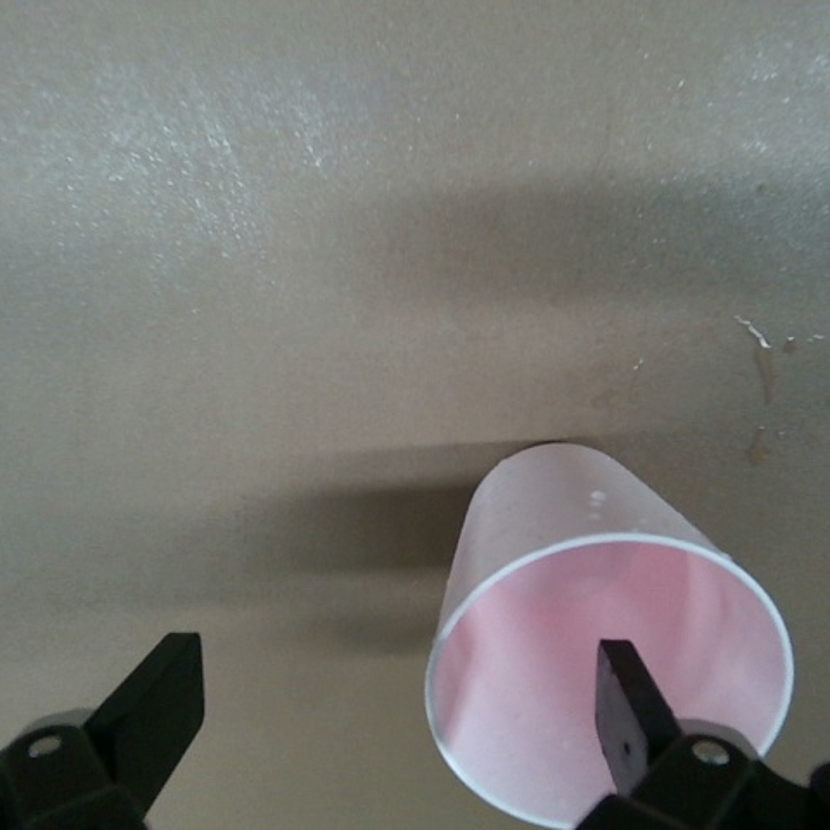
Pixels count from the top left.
To aim at the pink cup at (716, 656), where should the TCP go, across and up or down (cm)?
Approximately 7.8 centimeters to the right and 0.4 centimeters up.
